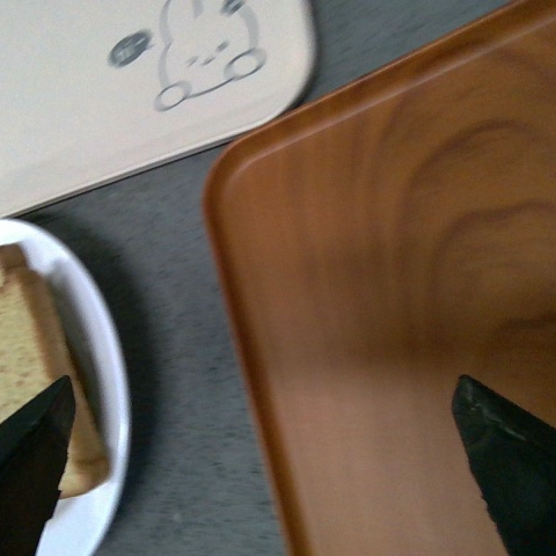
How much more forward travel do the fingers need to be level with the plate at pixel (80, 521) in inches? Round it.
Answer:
About 3 in.
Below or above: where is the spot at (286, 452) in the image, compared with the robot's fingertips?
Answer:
Below.
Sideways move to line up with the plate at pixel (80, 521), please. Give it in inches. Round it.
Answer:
Left: 3 in.
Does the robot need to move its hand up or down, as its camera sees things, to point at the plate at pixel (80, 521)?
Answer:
Down.
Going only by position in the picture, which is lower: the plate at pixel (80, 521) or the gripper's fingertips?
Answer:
The plate at pixel (80, 521).
